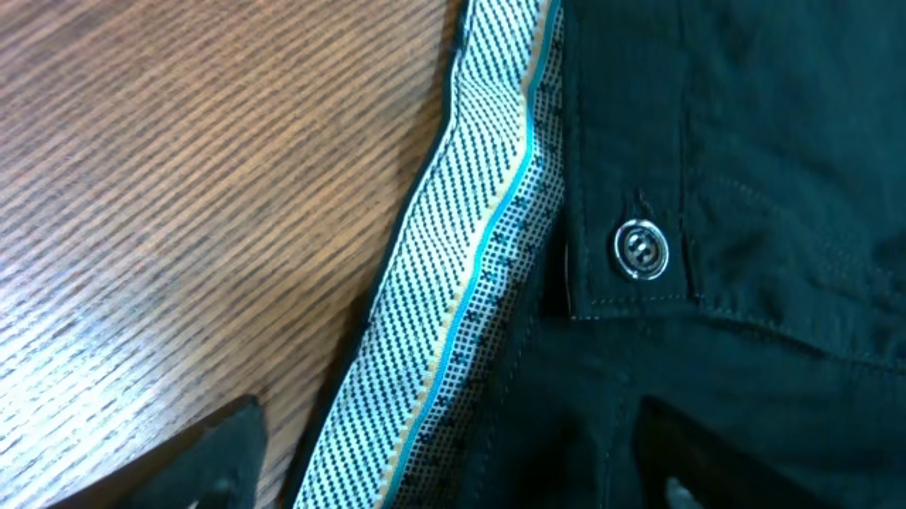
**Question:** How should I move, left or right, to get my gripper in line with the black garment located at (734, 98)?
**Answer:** Right.

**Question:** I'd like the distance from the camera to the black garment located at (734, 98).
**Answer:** 125 millimeters.

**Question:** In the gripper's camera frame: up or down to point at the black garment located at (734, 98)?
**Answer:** Up.

